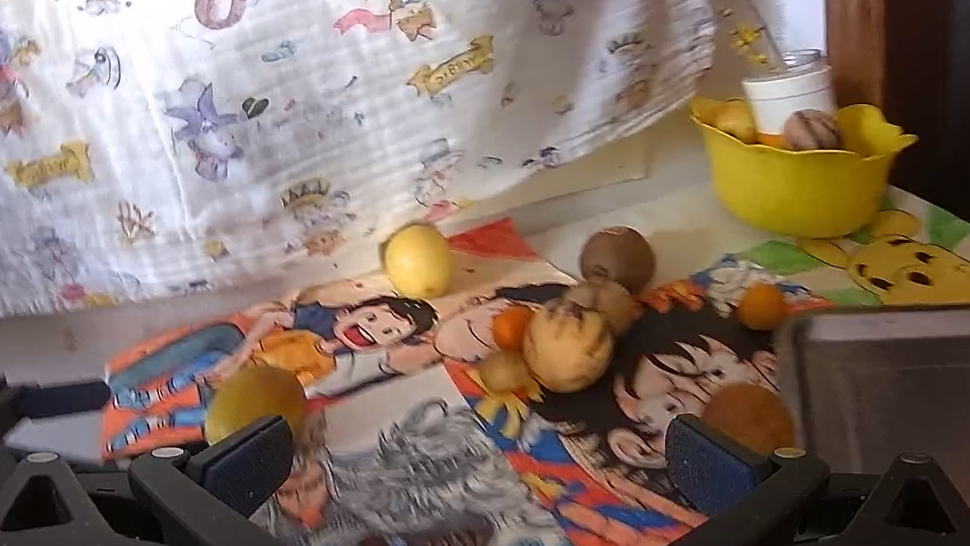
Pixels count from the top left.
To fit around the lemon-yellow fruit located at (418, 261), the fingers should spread 2.1 in.
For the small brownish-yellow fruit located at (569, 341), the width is 2.1 in.
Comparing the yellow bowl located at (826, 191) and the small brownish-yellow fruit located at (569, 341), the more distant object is the yellow bowl.
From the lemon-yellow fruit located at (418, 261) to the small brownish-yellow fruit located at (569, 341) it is 6.2 in.
